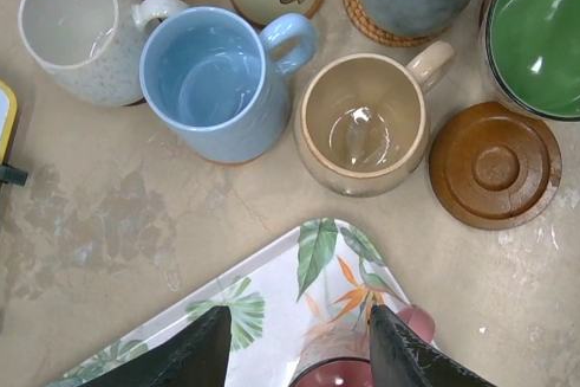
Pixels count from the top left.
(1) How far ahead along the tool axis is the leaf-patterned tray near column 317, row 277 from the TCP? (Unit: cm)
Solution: 16.5 cm
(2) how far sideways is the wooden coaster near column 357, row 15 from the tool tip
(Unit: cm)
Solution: Right by 3.9 cm
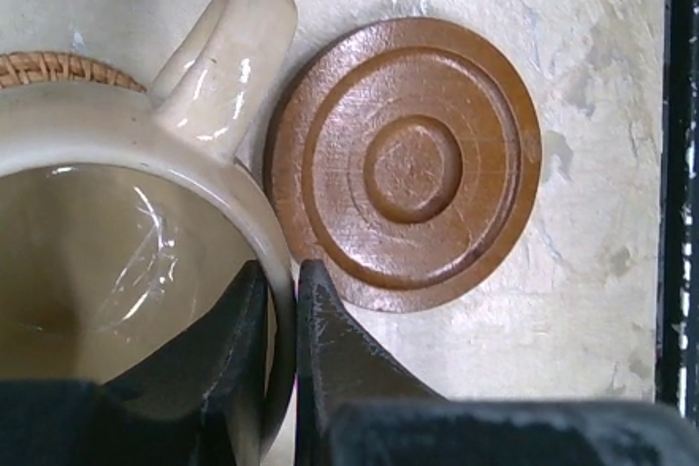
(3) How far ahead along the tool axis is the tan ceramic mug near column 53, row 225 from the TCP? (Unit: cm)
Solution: 3.3 cm
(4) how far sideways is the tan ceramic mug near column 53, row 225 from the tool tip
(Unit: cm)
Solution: Left by 7.3 cm
